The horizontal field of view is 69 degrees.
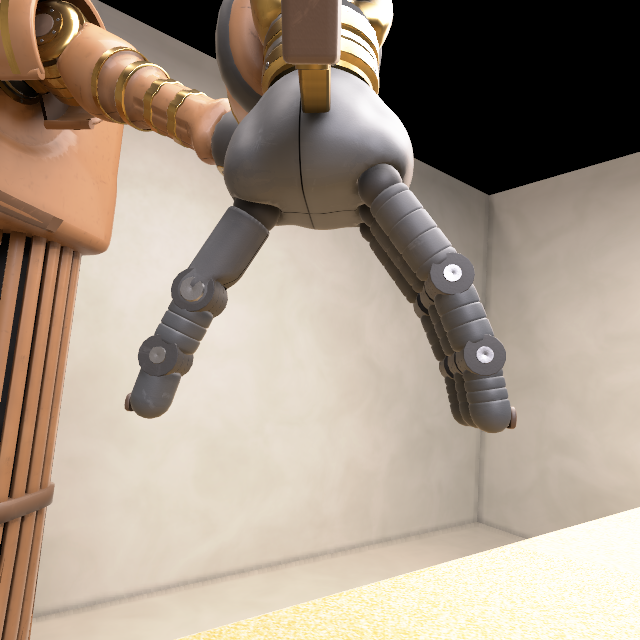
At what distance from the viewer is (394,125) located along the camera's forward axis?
20.7cm

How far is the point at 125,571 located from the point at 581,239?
128.85 inches

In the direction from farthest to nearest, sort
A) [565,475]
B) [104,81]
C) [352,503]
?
[565,475] > [352,503] > [104,81]

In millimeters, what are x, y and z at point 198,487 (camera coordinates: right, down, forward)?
(-575, 793, 2191)

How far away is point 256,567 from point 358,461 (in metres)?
0.817

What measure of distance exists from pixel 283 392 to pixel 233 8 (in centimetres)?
227.0

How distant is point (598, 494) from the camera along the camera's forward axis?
2850 millimetres

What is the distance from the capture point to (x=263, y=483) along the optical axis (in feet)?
7.877

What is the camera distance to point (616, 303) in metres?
2.908

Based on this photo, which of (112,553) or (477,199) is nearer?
(112,553)

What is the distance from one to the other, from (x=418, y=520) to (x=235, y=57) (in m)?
3.242

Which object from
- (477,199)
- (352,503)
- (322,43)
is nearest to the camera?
(322,43)

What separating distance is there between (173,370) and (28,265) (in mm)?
745

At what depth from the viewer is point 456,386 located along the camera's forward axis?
8.06 inches

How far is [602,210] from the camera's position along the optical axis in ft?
9.998

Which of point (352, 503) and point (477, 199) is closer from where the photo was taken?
point (352, 503)

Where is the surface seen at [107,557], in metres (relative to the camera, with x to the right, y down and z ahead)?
(-0.891, 0.996, 1.942)

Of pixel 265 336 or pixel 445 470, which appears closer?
pixel 265 336

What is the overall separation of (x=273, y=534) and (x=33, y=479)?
1.823 meters

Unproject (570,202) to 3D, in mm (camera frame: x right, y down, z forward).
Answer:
(1744, -818, 3223)

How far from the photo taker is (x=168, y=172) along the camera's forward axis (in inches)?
85.50

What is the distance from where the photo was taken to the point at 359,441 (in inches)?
110.56

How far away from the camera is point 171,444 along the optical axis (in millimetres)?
2124
